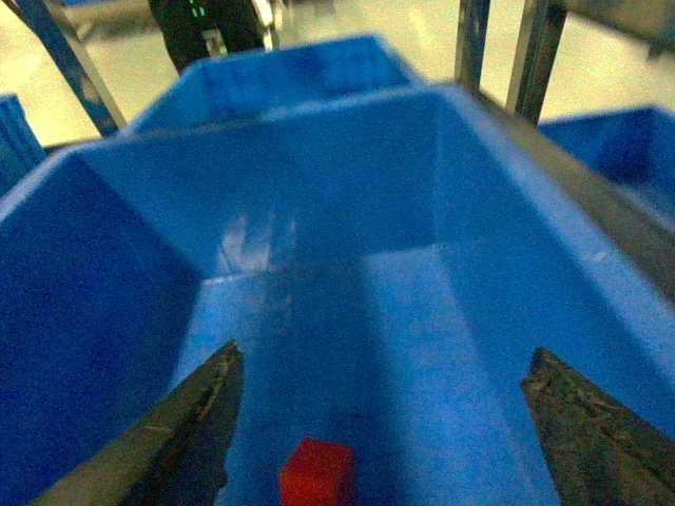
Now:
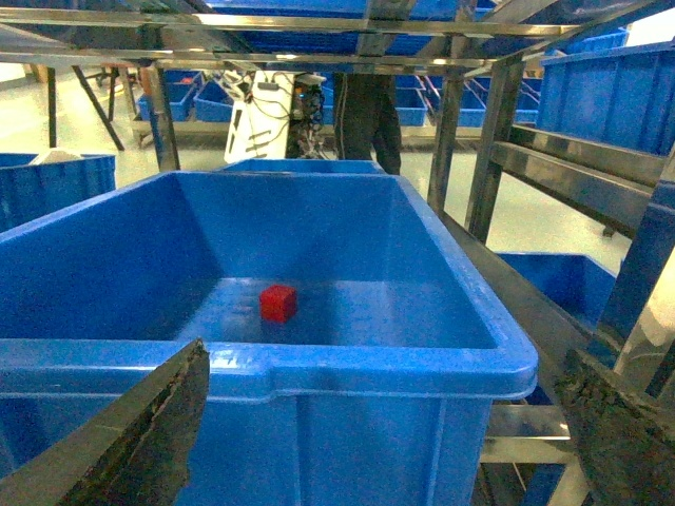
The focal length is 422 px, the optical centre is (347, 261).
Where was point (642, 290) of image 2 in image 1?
out of view
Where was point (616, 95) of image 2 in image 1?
out of view
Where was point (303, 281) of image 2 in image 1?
[318, 267]
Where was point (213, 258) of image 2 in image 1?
[183, 258]
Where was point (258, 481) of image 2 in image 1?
out of view
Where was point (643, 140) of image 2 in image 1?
out of view
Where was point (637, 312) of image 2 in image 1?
out of view
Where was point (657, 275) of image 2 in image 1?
out of view
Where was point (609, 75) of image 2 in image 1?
out of view
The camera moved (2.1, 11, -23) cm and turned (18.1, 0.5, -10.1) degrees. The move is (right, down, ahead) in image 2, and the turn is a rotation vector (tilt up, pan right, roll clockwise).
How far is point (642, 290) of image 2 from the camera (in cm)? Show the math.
In image 1: out of view, so can't triangulate
Estimated depth ≈ 32.1 cm
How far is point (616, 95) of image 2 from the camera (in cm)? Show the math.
In image 1: out of view, so can't triangulate
Estimated depth ≈ 74.4 cm
